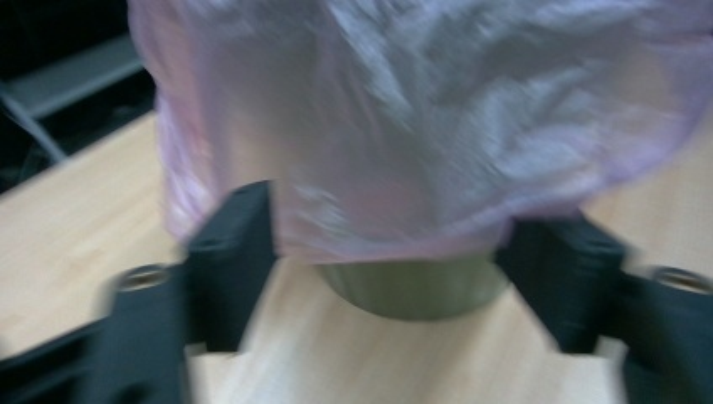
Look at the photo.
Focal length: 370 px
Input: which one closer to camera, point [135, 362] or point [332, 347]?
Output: point [135, 362]
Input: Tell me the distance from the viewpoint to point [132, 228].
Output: about 0.315 meters
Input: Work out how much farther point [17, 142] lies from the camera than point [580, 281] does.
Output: about 1.479 meters
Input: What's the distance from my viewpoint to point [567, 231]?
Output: about 0.074 meters
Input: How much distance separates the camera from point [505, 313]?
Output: about 0.215 meters
